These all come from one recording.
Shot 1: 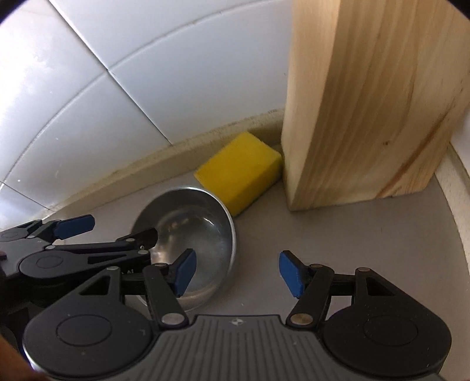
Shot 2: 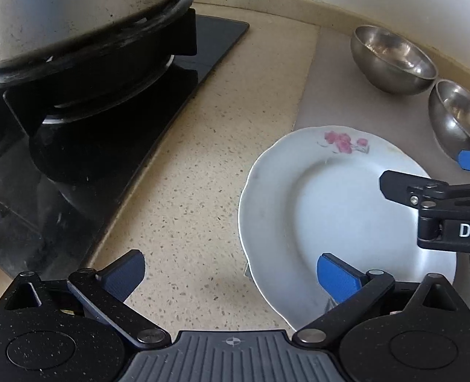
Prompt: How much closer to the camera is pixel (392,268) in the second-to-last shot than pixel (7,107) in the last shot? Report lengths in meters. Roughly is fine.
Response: 0.07 m

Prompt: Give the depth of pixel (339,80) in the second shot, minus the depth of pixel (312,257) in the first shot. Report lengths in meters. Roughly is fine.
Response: 0.08 m

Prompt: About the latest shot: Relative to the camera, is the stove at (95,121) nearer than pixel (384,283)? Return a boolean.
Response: false

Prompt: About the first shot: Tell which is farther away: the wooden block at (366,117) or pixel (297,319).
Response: the wooden block at (366,117)

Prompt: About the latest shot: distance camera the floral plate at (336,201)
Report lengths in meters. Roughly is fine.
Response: 0.19 m

